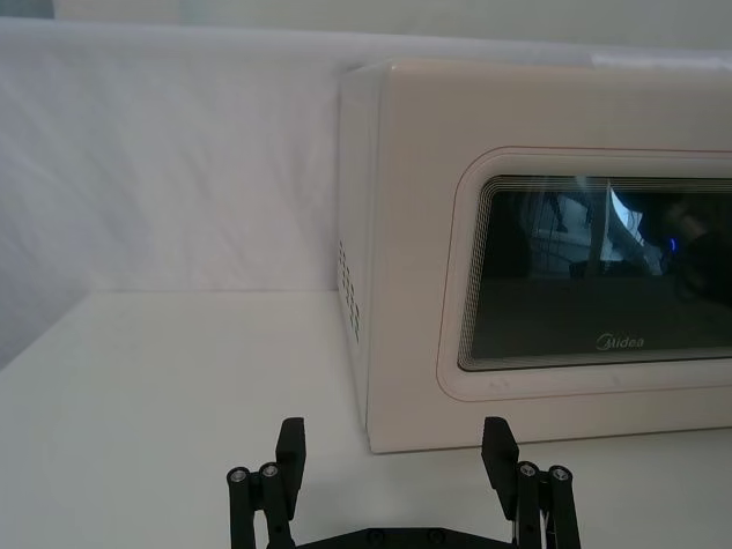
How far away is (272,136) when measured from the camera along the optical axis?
1.632 feet

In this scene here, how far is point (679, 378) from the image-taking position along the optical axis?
12.52 inches

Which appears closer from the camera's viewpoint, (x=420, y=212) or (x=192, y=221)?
(x=420, y=212)

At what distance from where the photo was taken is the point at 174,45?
45.2cm

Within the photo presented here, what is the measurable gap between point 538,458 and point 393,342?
14.3 cm

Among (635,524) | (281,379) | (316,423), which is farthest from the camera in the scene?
(281,379)

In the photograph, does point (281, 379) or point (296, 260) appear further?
point (296, 260)

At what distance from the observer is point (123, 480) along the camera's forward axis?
0.291 metres

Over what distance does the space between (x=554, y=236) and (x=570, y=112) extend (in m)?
0.070

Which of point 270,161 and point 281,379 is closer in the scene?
point 281,379

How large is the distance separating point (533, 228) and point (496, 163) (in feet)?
0.162

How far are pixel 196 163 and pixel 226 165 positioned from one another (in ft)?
0.105

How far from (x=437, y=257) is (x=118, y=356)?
32.6cm

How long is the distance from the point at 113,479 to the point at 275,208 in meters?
0.322

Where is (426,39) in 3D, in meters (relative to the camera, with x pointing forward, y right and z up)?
(0.491, 0.065, 0.253)

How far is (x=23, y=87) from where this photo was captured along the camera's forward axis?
0.451 metres

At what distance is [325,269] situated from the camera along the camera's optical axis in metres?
0.567

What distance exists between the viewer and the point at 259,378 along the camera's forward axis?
15.70 inches

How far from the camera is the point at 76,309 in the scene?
1.653 feet

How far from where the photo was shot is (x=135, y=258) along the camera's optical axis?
0.535 meters

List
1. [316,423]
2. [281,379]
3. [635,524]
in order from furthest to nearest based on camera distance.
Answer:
[281,379] > [316,423] > [635,524]

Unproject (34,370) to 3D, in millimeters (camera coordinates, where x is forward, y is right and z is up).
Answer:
(394, -287, -83)

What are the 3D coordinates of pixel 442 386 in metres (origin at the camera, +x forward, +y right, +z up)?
(0.289, 0.048, -0.071)
